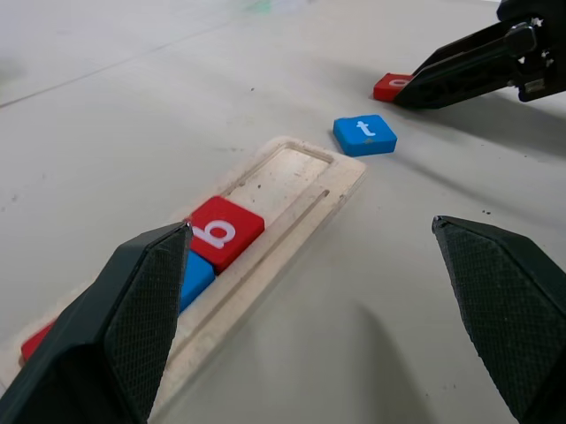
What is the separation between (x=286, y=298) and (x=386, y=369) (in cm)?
4.4

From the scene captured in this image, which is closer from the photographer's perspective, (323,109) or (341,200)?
(341,200)

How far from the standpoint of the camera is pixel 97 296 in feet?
0.207

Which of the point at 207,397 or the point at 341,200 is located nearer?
the point at 207,397

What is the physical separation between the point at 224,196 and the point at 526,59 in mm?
180

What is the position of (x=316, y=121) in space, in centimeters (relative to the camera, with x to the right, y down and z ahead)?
(2.2, -6.0, 23.3)

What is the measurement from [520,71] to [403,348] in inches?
6.73

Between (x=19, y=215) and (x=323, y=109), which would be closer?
(x=19, y=215)

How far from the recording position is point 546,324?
6.1cm

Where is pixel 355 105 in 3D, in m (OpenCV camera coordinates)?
(0.051, -0.076, 0.248)

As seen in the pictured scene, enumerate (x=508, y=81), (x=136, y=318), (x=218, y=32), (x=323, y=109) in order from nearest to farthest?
(x=136, y=318) < (x=508, y=81) < (x=323, y=109) < (x=218, y=32)

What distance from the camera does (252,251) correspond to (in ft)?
0.487

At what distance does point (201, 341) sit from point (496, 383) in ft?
0.291

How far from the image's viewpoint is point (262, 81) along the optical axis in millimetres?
276

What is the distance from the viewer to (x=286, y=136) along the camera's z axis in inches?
8.37

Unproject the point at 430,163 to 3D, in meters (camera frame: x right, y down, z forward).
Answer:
(0.083, -0.027, 0.198)

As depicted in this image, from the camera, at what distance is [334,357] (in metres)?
0.119

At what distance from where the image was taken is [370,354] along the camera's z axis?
11.9cm

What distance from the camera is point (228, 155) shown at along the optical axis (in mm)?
206

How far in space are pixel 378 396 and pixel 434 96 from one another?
0.190m

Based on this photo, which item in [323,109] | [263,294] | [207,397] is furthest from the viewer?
[323,109]

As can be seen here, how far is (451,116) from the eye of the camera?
23.6cm

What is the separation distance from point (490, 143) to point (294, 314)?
0.167 meters
